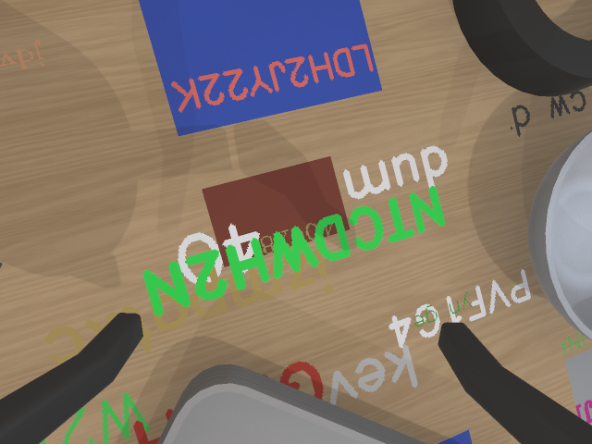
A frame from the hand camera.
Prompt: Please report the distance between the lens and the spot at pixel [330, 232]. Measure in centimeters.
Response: 16.0 centimeters

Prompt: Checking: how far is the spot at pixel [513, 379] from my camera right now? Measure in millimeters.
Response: 96 millimeters

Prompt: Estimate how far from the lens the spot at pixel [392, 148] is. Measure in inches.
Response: 6.5 inches

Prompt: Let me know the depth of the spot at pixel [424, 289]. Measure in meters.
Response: 0.170 meters

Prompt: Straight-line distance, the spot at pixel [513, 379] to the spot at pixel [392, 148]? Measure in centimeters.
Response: 10.6 centimeters

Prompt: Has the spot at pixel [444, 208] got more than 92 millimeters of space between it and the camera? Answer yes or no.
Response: yes

